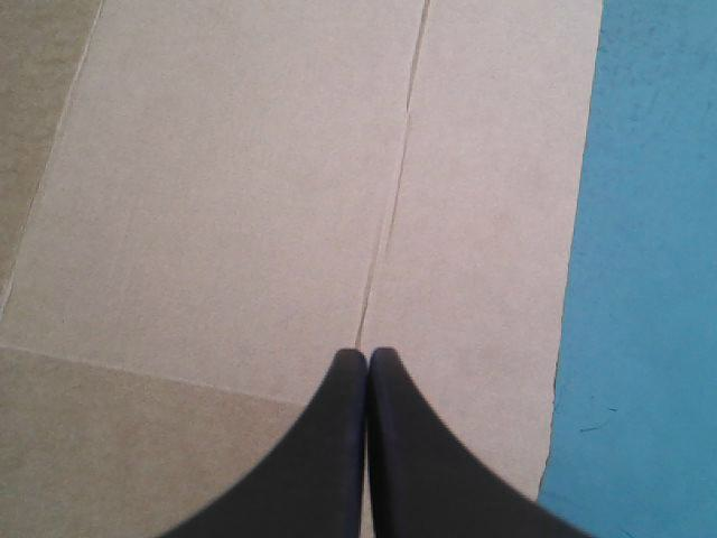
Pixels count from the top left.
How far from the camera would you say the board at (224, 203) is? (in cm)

30.1 cm

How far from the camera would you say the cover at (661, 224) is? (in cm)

29.8 cm

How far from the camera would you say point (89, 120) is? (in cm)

31.3 cm

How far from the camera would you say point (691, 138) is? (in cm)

30.9 cm

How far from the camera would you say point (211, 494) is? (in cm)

26.7 cm

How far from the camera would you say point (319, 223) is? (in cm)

29.9 cm

